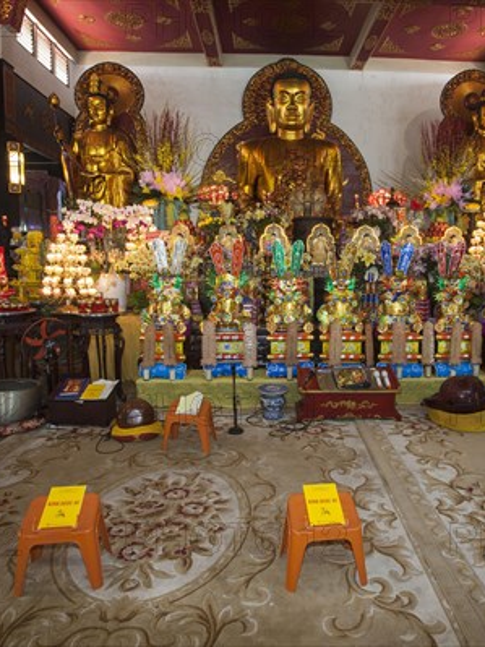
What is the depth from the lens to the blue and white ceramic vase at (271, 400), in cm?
400.0
